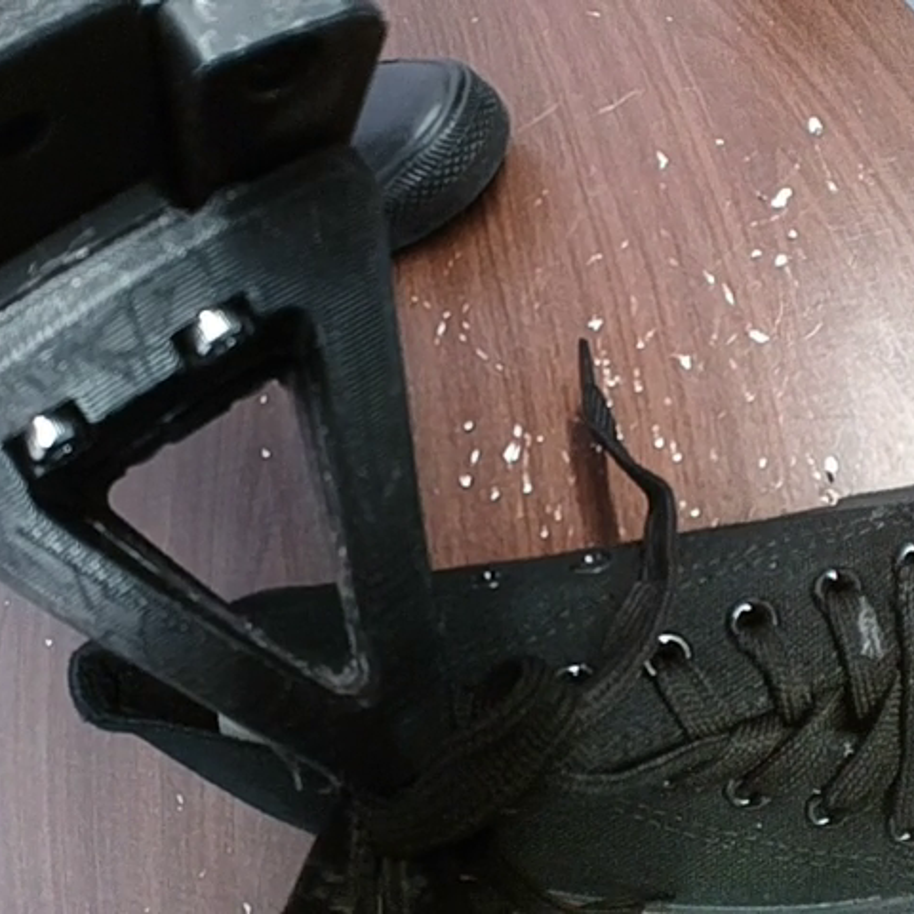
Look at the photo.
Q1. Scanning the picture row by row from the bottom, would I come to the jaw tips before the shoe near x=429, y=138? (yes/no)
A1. Yes.

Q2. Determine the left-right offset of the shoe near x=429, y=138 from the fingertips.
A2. Looks like 1.5 cm to the right.

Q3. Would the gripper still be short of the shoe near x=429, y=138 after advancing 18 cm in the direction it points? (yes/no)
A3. No

